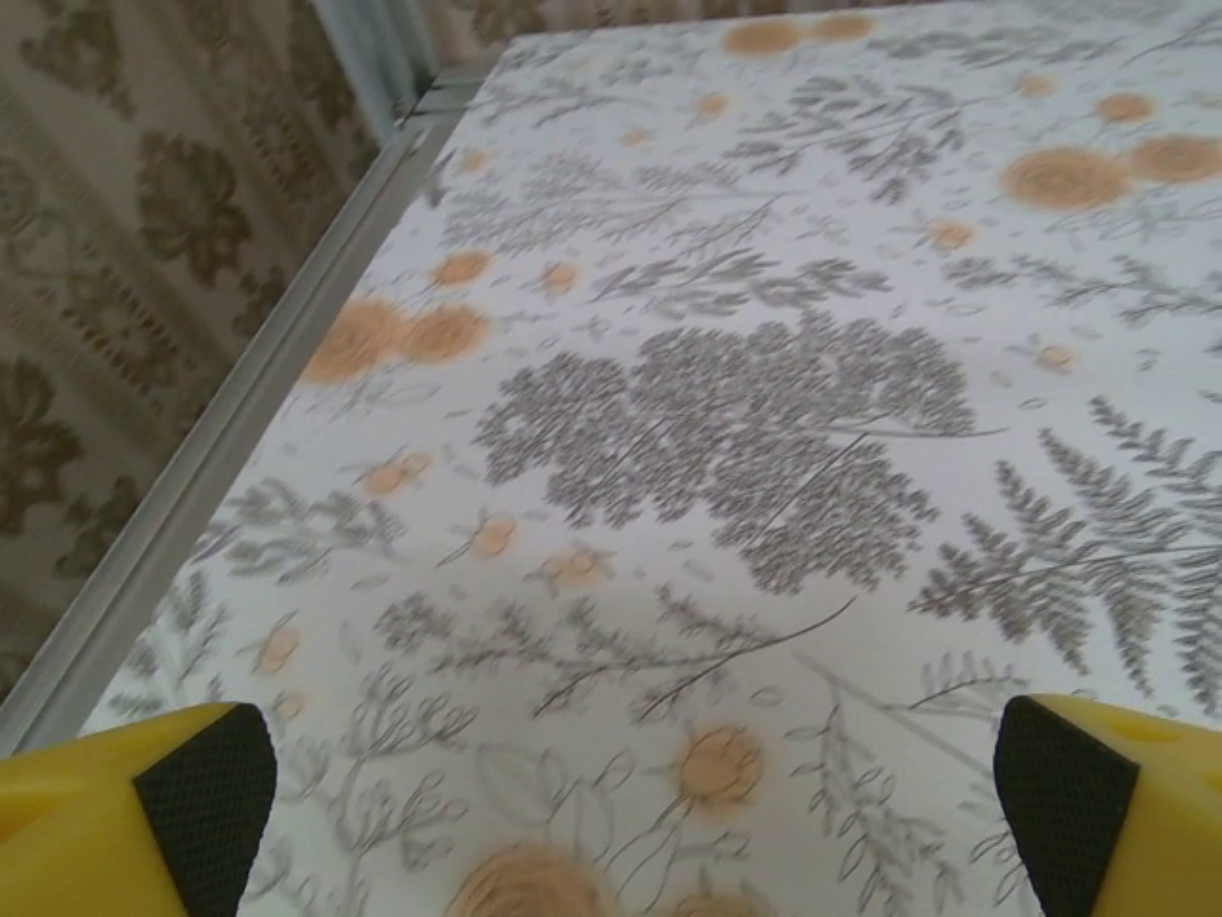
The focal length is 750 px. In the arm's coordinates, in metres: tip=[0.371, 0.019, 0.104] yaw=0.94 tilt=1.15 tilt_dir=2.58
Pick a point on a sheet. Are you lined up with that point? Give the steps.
Sheet: pixel (753, 428)
Spot straight below the gripper: (694, 874)
Error right in the picture: about 0.027 m
Error up in the picture: about 0.122 m
Picture right, in the arm's axes = (cos(yaw), sin(yaw)) = (cos(0.94), sin(0.94)) = (0.590, 0.808)
Picture up, in the arm's axes = (-sin(yaw), cos(yaw)) = (-0.808, 0.590)
Move = error right * picture right + error up * picture up = 0.027 * (0.590, 0.808) + 0.122 * (-0.808, 0.590) = (-0.083, 0.094) m
New position = tip + move = (0.371, 0.019) + (-0.083, 0.094) = (0.288, 0.113) m
Length of the move = sqrt((-0.083)^2 + 0.094^2) = 0.125 m
Lined up (within 0.02 m)? 0.125 >= 0.02, so no
